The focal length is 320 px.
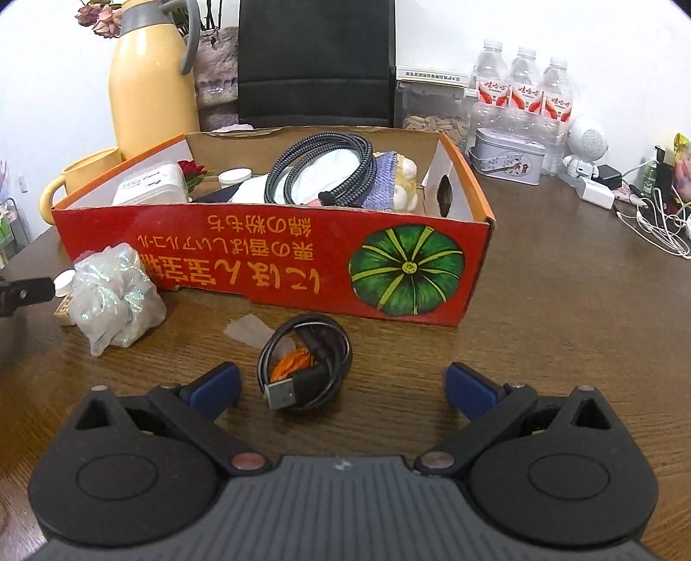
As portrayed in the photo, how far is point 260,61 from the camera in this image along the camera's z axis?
0.413 m

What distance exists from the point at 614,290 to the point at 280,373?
28.1cm

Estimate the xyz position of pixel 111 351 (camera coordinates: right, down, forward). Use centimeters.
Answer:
(-14.7, 4.0, 16.1)

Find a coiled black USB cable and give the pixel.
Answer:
[304,367]

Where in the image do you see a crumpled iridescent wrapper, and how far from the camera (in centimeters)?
[115, 296], 14.6 centimeters

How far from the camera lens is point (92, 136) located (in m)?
0.656

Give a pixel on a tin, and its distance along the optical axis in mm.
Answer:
[508, 157], 397 mm

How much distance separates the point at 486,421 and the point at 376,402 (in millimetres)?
82

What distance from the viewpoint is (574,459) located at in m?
0.046

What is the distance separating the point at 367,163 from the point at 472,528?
0.212 metres

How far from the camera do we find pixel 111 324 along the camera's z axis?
0.481 ft

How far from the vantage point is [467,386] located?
111 mm

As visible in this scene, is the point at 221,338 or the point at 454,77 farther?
the point at 454,77

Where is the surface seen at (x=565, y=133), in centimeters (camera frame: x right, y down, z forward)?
(38.5, -27.0, 41.5)

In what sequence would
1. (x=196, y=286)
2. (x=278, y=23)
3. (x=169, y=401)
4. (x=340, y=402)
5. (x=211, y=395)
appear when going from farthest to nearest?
1. (x=278, y=23)
2. (x=196, y=286)
3. (x=340, y=402)
4. (x=211, y=395)
5. (x=169, y=401)

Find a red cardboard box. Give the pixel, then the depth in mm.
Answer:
(276, 276), 179 mm

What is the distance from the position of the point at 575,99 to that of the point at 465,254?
55.2cm

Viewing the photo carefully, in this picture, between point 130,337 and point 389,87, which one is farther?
point 389,87

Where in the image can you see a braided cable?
(328,168)

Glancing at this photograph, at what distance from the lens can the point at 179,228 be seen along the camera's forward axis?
0.167 m

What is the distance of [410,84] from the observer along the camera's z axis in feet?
1.236

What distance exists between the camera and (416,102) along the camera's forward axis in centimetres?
40.1
